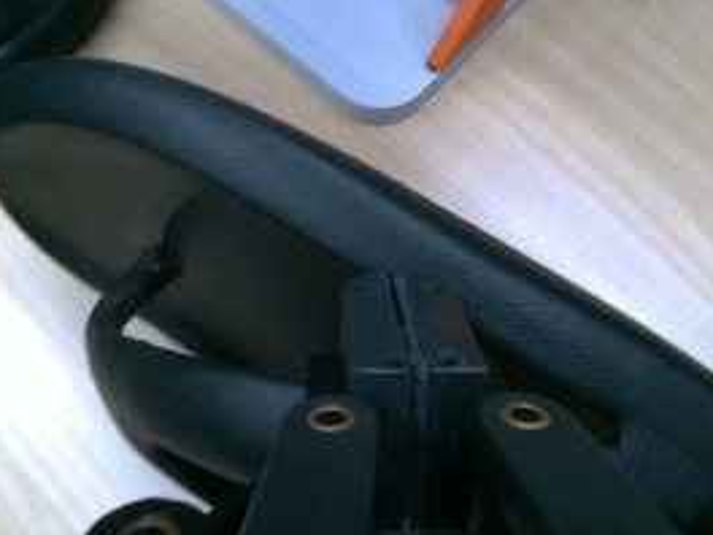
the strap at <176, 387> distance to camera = 127 millimetres
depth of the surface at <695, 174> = 236 millimetres
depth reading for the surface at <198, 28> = 244 millimetres
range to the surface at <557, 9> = 253 millimetres
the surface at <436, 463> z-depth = 79 millimetres
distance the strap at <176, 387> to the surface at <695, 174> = 215 millimetres
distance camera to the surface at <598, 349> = 94 millimetres
